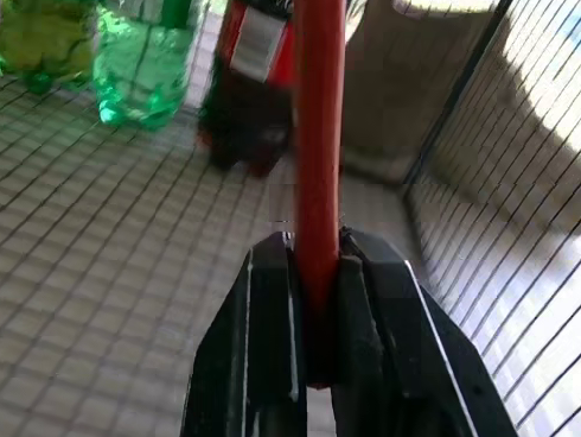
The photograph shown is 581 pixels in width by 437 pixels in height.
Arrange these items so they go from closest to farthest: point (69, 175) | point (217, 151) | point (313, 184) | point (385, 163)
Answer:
point (313, 184) < point (69, 175) < point (217, 151) < point (385, 163)

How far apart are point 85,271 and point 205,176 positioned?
0.360 feet

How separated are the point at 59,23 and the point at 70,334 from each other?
0.19 m

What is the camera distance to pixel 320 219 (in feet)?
0.24

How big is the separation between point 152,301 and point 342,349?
13.7 centimetres

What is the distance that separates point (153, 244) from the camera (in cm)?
21.9

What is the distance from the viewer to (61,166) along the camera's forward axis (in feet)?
0.79

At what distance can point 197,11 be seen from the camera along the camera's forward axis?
0.26 metres

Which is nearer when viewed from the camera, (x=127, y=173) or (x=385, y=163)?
(x=127, y=173)

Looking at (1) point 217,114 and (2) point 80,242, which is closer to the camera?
(2) point 80,242

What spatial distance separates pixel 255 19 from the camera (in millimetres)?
239

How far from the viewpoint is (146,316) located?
18.5 centimetres

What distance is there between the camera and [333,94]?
72 mm

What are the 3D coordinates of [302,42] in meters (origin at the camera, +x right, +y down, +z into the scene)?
(0.002, -0.027, 0.071)

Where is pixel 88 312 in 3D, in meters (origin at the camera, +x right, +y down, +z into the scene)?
(-0.077, 0.036, 0.175)

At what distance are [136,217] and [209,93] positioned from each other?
8.9 cm

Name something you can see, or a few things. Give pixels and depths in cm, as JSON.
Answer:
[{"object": "red bottle opener", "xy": [317, 96], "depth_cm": 7.2}]

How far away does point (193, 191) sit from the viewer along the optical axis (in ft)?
0.88
